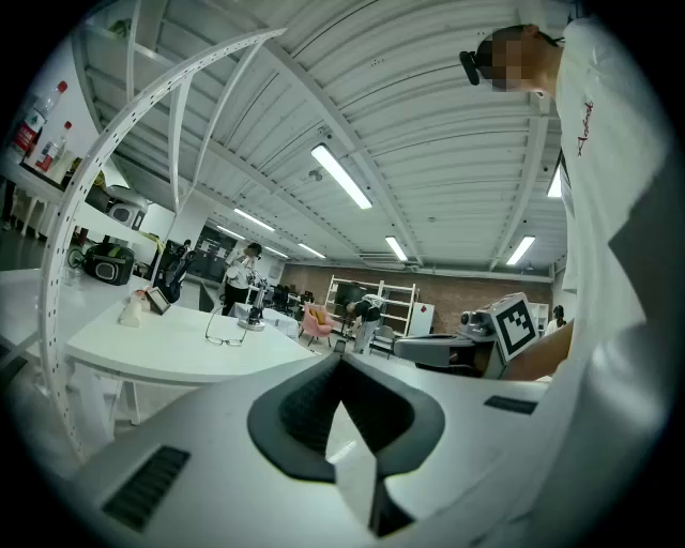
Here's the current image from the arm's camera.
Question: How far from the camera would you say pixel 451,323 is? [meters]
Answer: around 3.800 meters

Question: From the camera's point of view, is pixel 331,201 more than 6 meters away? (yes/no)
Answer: no

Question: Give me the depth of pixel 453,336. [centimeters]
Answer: around 19.6 centimeters

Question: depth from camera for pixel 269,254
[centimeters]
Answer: around 568.3 centimeters

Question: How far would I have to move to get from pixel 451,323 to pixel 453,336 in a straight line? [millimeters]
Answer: around 4811 millimeters

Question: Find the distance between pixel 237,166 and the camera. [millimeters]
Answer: around 2237 millimeters

